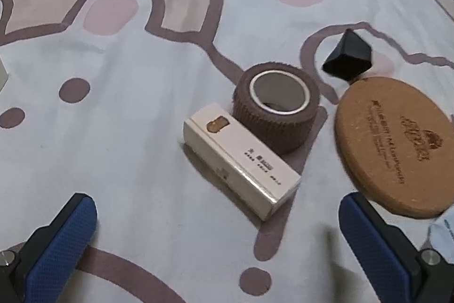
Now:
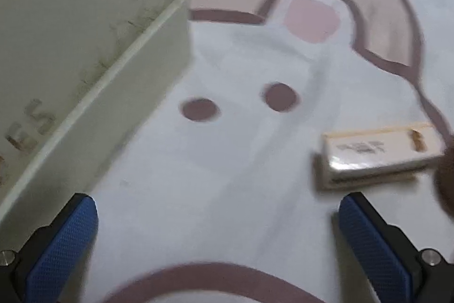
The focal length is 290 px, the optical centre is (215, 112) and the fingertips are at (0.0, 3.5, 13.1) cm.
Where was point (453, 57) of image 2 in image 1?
[259, 12]
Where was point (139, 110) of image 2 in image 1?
out of view
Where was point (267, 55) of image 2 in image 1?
[67, 57]
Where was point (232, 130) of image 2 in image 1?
[35, 128]
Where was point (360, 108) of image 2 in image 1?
[145, 82]
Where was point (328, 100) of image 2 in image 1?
[115, 82]
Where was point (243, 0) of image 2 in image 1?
[53, 12]
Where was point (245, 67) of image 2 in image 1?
[48, 72]
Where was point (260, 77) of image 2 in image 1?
[60, 77]
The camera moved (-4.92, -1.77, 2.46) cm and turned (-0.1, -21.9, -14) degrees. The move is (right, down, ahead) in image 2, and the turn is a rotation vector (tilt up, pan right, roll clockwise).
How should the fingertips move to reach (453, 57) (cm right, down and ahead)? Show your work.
Same point in image 1: (259, 12)
Lens distortion: too large to triangulate
Depth by eye ≈ 16.2 cm
Right of the camera ≈ 18.0 cm
Down from the camera ≈ -4.2 cm
From the fingertips = (right, down, depth) - fingertips = (18.0, -4.2, 16.2) - (0.0, 3.5, 13.1) = (18.0, -7.7, 3.1) cm
Between the fingers? no
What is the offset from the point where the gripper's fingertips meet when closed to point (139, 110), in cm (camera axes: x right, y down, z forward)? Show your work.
Same point in image 1: out of view, so can't triangulate
Depth by eye ≈ 13.7 cm
Right of the camera = (x - centre x) · depth / focal length = (139 - 215) · 13.7 / 290 = -3.6 cm
Down from the camera = (y - centre y) · depth / focal length = (110 - 112) · 13.7 / 290 = -0.1 cm
From the fingertips = (right, down, depth) - fingertips = (-3.6, -0.1, 13.7) - (0.0, 3.5, 13.1) = (-3.6, -3.6, 0.6) cm
Between the fingers? no
